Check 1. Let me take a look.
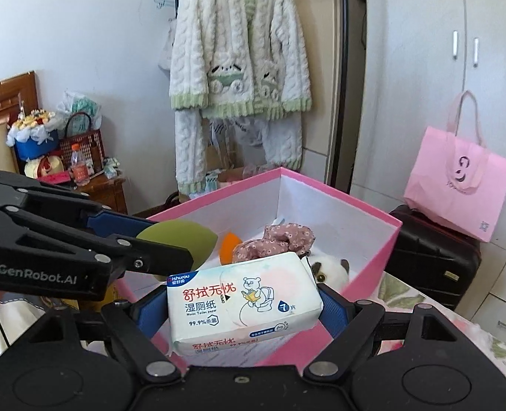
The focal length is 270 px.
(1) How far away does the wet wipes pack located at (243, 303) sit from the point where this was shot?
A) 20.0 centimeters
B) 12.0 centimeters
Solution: B
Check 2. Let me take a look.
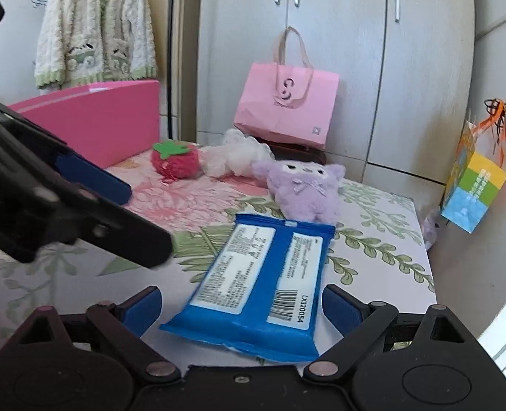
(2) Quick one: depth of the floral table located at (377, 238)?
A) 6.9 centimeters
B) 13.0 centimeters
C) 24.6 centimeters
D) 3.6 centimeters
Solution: C
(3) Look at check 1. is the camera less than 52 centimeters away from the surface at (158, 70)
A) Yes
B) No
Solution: B
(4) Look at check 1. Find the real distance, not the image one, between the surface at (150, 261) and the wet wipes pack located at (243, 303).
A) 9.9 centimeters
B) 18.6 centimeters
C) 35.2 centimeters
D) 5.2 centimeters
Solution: D
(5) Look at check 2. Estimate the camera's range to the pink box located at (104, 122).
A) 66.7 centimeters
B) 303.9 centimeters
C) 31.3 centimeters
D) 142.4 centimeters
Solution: C
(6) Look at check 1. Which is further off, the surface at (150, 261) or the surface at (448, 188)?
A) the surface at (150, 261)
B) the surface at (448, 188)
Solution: B
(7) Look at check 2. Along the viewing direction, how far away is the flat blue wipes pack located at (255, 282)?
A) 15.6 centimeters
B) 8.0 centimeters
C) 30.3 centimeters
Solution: A
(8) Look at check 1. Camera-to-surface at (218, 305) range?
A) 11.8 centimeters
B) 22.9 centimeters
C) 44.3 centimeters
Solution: A
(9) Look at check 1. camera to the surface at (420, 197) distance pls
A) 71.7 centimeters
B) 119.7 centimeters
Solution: A
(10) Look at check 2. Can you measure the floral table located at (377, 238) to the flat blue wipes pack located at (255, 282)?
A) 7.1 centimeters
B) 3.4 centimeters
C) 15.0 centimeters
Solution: C
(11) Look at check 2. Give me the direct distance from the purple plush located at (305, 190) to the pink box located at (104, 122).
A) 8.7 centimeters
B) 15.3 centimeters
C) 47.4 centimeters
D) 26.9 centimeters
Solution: D
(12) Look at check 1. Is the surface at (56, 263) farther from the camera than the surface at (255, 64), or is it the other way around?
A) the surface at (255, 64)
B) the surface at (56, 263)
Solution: A
